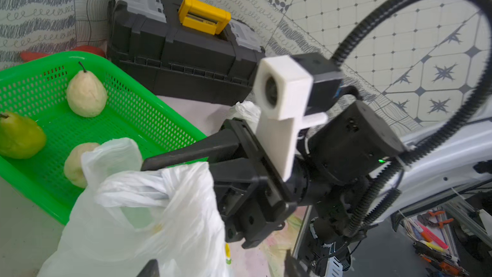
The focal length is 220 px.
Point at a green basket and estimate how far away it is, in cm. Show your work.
Pixel: (26, 89)
Opposite edges: (17, 189), (115, 65)
Span in pixels = sqrt((115 - 17)**2 + (189 - 65)**2) = 158 px
True span ~ 27.8 cm
Depth = focal length * true span / span in pixels = 220 * 27.8 / 158 = 38.7 cm
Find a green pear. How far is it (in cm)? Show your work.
Pixel: (18, 138)
Opposite edges: (11, 158), (25, 117)
Span in pixels = sqrt((25 - 11)**2 + (158 - 117)**2) = 43 px
True span ~ 6.5 cm
Depth = focal length * true span / span in pixels = 220 * 6.5 / 43 = 33.3 cm
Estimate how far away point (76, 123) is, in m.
0.45
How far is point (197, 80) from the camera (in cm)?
57.8
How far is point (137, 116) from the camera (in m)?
0.48
